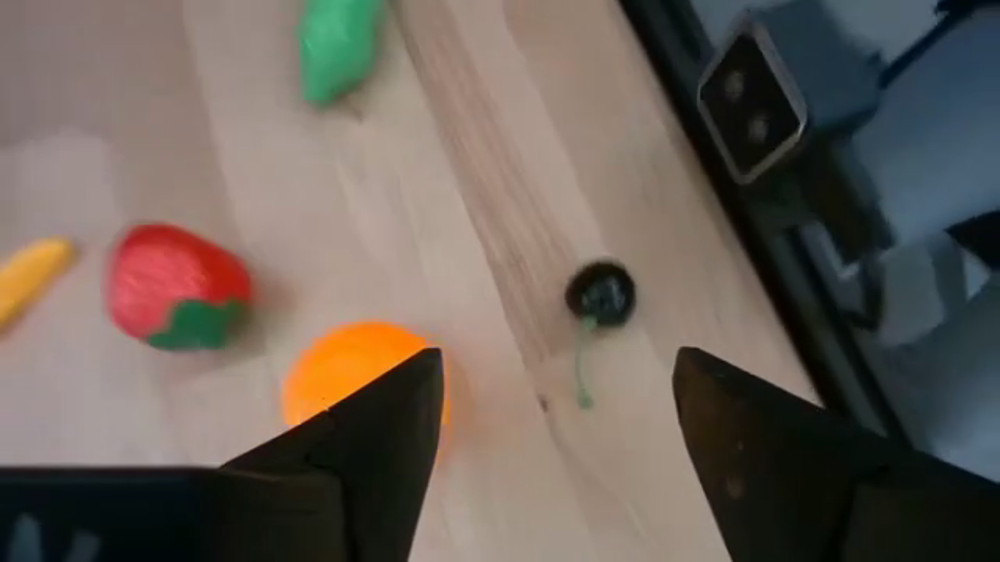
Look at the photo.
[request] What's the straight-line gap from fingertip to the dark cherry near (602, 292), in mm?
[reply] 75 millimeters
